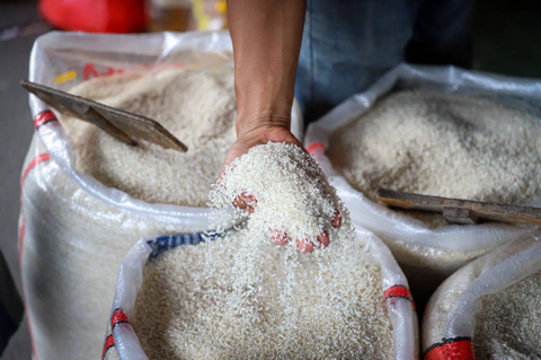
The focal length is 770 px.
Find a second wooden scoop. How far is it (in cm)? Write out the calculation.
Location: (107, 117)
Opposite edges: (20, 84), (187, 148)
Span in the image = √((187 − 20)² + (148 − 84)²) = 179 px
Real span ≈ 25.0 cm
Distance = focal length × real span / span in the image = 770 × 25.0 / 179 = 107.5 cm
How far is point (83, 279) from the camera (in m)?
1.083
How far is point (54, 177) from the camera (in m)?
1.095
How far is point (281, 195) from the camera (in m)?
0.917
